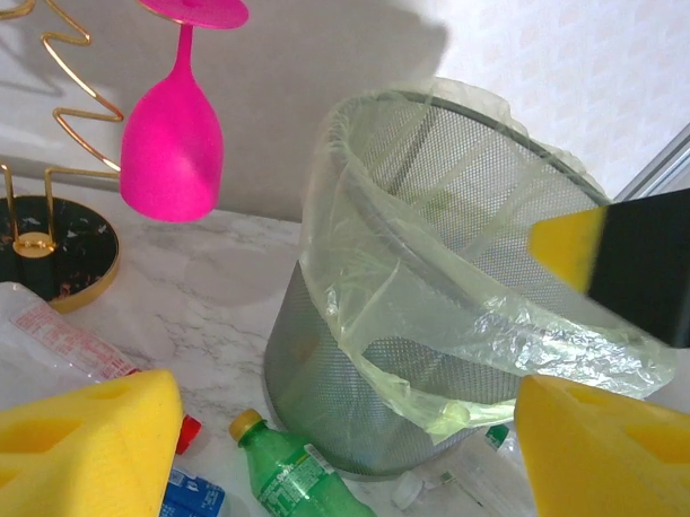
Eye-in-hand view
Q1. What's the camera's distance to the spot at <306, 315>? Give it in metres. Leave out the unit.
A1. 0.367

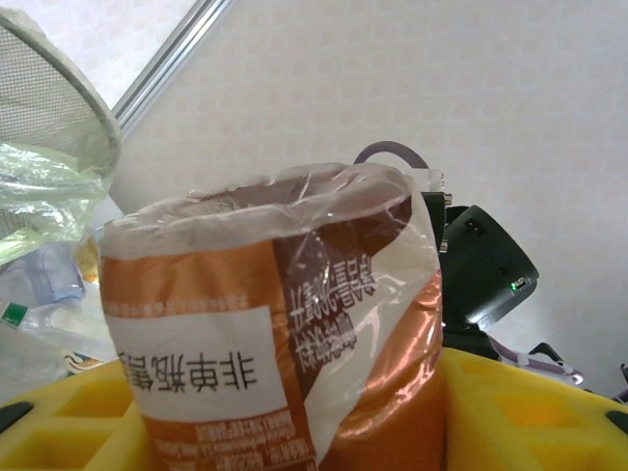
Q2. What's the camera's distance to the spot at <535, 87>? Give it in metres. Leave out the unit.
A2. 0.669

